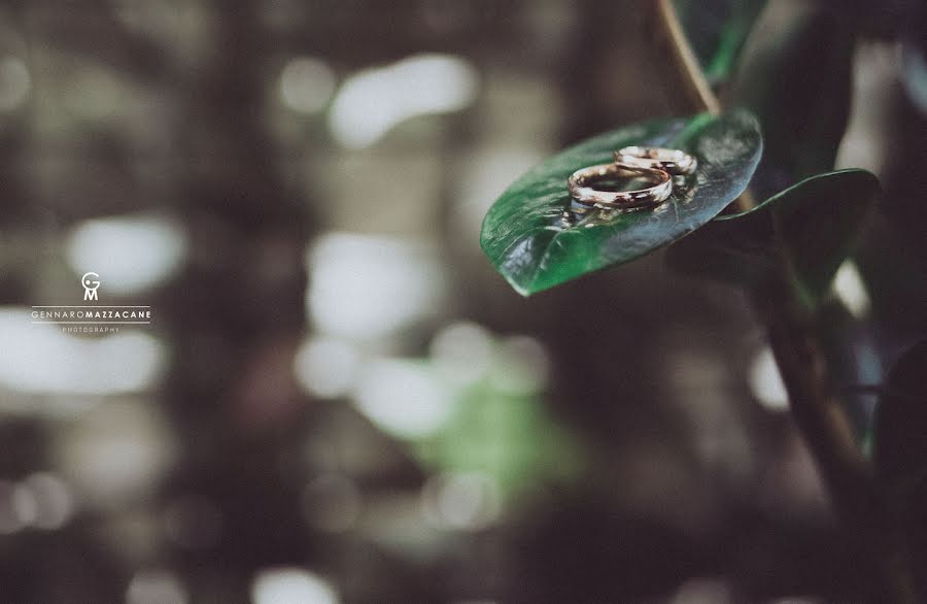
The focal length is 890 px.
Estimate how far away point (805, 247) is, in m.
0.22
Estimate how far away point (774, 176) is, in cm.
25.7
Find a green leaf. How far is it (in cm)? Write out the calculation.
Pixel: (610, 236)
Endpoints: (490, 257), (760, 139)
Size in pixels = √((760 − 490)² + (257 − 139)²) = 295 px
Actual size ≈ 6.0 cm
Depth = focal length × actual size / size in pixels = 890 × 6.0 / 295 = 18.1 cm
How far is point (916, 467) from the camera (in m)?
0.23
